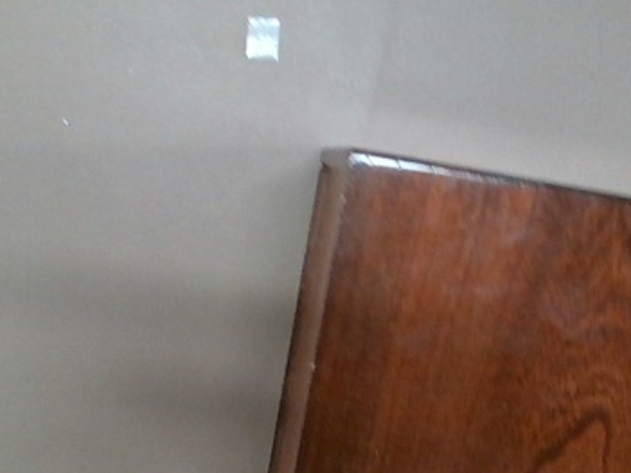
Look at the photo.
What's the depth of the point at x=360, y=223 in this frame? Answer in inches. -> 13.9 in.
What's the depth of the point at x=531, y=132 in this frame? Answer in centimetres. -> 56.8 cm.
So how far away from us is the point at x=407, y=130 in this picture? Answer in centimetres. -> 56.0 cm.
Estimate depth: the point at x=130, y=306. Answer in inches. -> 22.1 in.
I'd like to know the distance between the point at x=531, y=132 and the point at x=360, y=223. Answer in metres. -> 0.272 m.
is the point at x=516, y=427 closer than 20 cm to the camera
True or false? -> False.
